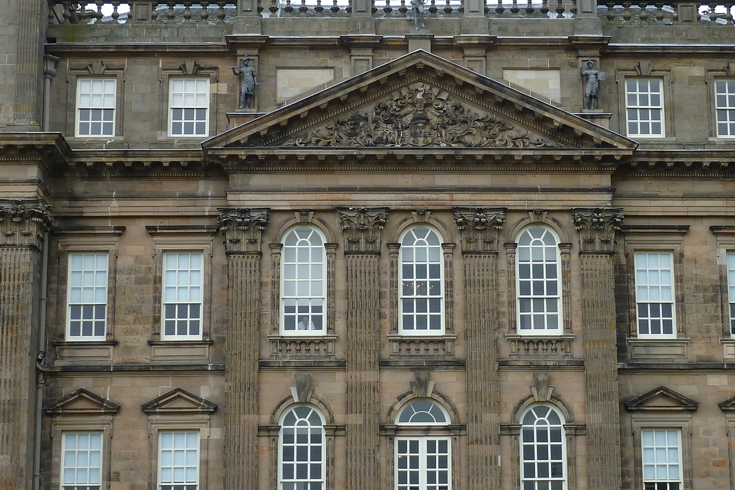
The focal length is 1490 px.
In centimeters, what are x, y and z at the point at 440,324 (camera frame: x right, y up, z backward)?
(198, -217, -4050)

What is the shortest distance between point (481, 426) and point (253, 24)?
42.9 ft

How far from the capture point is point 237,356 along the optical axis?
1567 inches

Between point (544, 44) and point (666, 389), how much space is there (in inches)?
407

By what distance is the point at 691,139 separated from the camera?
139 ft

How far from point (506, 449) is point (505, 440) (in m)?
0.23

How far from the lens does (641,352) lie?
41.0 m

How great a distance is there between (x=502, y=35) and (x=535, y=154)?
3980 mm

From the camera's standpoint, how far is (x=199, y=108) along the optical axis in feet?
139

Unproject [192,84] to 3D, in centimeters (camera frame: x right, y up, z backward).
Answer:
(-499, 457, -4267)

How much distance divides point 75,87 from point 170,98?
2.70 m

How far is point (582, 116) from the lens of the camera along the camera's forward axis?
4114 centimetres

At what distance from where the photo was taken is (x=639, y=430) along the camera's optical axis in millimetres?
40418

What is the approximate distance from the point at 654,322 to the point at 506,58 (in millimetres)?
8576

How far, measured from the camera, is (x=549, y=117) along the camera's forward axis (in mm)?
40506

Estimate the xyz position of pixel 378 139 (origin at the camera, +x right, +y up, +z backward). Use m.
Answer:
(0.30, 2.90, -40.96)

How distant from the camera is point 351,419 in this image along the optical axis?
39524 mm

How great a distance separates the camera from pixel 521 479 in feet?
129
